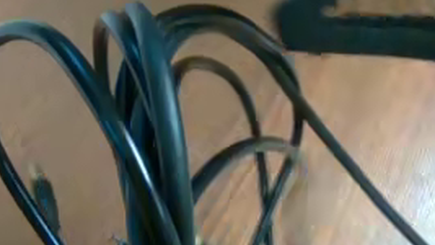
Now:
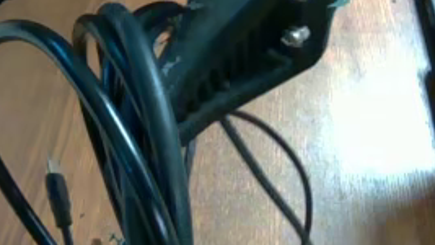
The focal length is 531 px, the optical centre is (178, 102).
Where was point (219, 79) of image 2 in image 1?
moved
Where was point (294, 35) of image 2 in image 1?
moved
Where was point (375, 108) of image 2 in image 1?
out of view
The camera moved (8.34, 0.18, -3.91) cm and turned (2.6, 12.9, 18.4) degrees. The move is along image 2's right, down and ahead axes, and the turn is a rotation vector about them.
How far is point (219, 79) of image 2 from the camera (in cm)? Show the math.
Same point in image 1: it moved, so can't triangulate
Depth ~ 13.8 cm
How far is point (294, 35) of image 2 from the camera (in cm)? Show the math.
Same point in image 1: it moved, so can't triangulate
Depth ~ 14.3 cm
